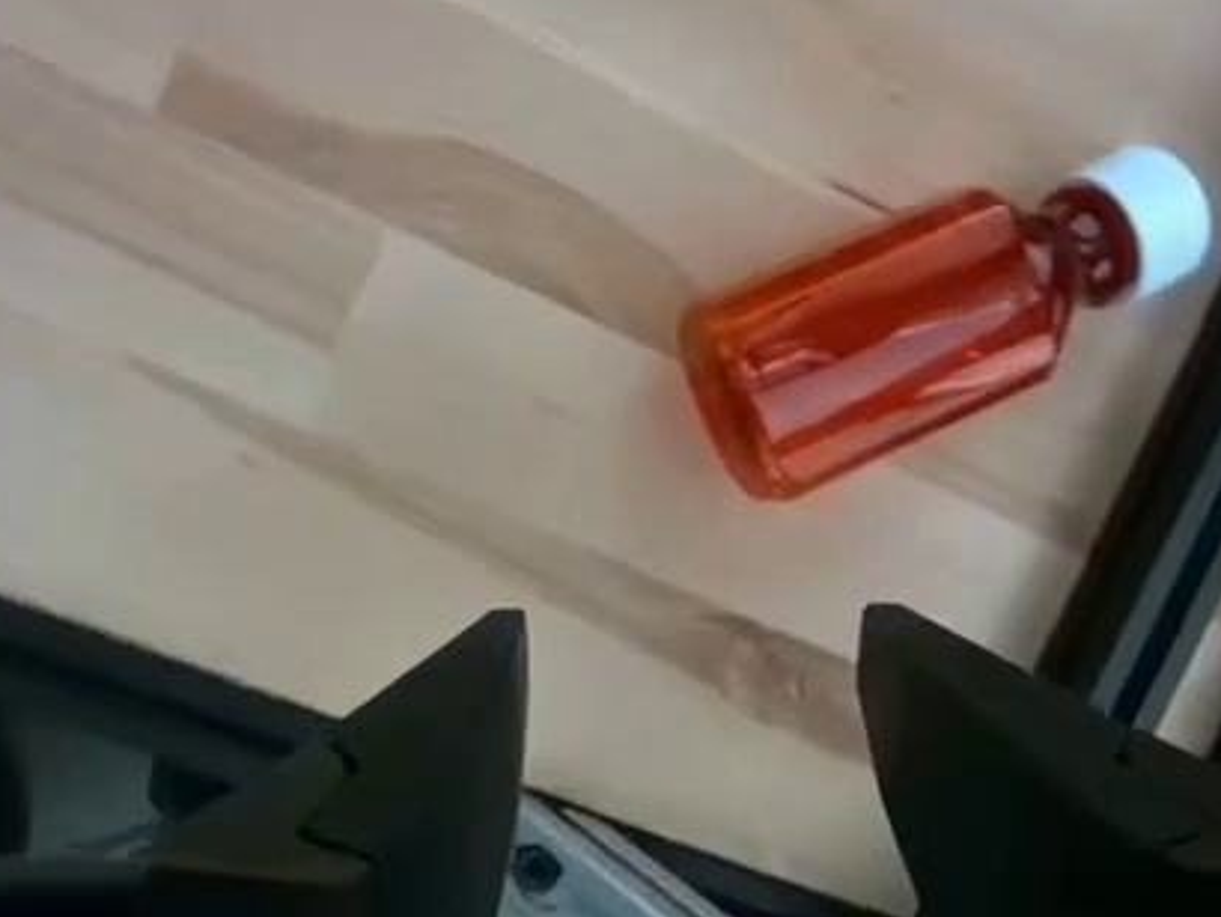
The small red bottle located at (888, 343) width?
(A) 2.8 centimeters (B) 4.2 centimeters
(B)
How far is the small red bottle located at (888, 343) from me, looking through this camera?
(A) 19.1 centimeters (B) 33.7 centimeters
(A)
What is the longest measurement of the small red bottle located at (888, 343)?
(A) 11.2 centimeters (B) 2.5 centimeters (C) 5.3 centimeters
(A)
